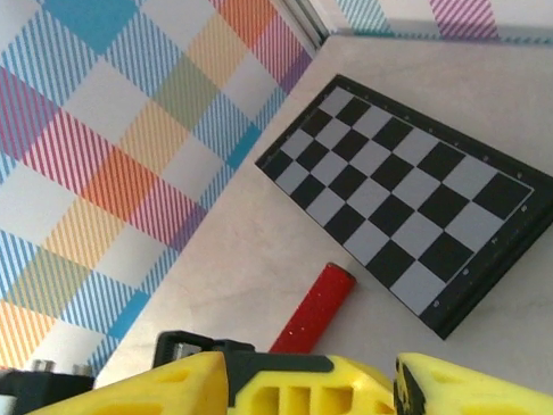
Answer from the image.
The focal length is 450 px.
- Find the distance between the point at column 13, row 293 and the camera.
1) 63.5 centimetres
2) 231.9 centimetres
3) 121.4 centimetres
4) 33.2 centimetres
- 1)
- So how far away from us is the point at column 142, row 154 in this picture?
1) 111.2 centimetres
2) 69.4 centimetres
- 2)
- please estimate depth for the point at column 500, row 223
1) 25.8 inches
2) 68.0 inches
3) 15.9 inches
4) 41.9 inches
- 3)
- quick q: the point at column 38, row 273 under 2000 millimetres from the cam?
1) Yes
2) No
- 1)
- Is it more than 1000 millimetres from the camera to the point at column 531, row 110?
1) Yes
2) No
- 2)
